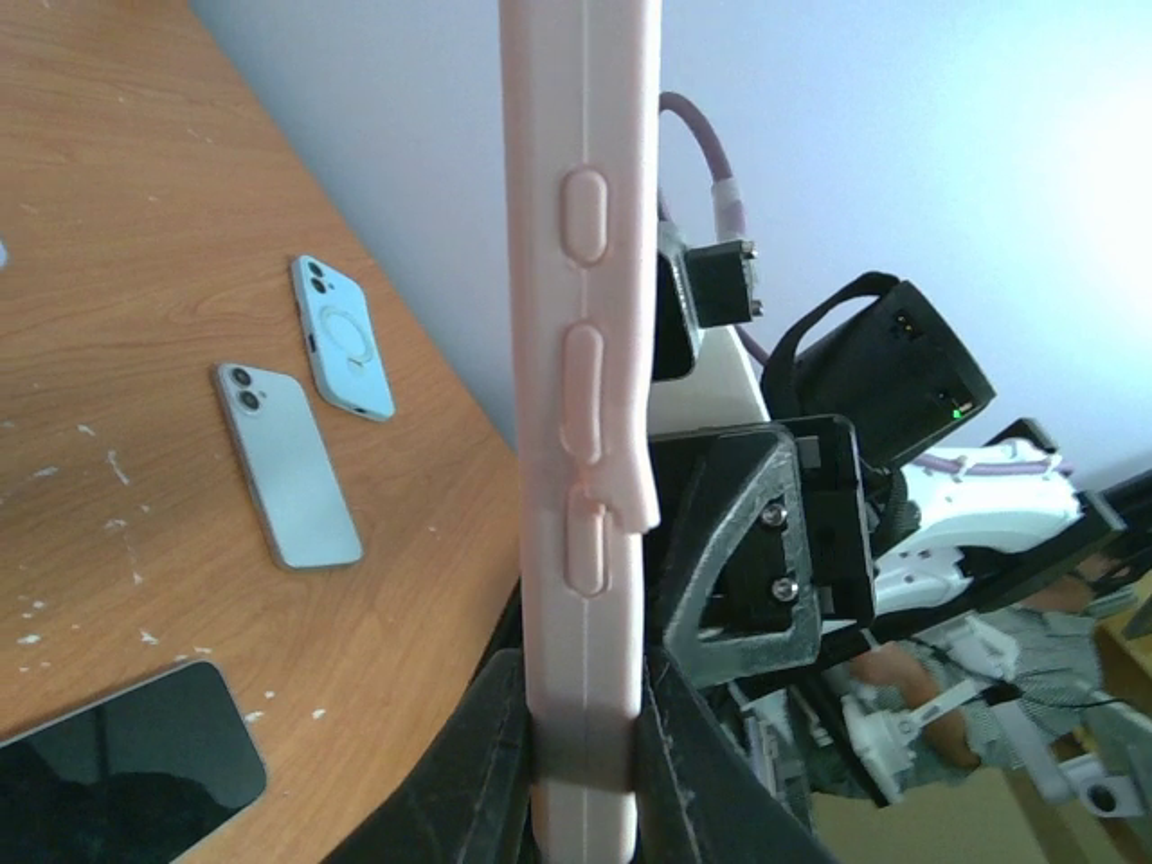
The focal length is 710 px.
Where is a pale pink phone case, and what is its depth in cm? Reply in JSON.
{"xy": [582, 62], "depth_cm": 5.3}
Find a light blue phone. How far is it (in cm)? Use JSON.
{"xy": [342, 346], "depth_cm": 57.6}
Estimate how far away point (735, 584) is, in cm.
19.0
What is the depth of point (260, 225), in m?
0.588
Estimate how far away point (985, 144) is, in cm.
64.5
